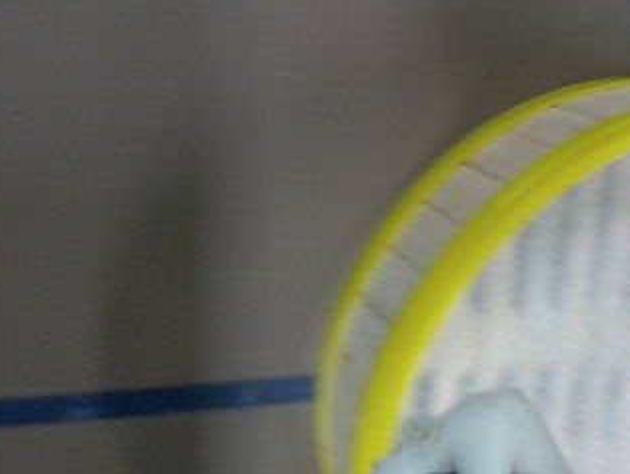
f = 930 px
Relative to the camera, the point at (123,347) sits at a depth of 31.1 centimeters.
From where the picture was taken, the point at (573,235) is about 29.7 centimeters away.
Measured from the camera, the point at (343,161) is 30.8 centimeters away.
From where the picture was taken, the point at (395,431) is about 27.1 centimeters away.
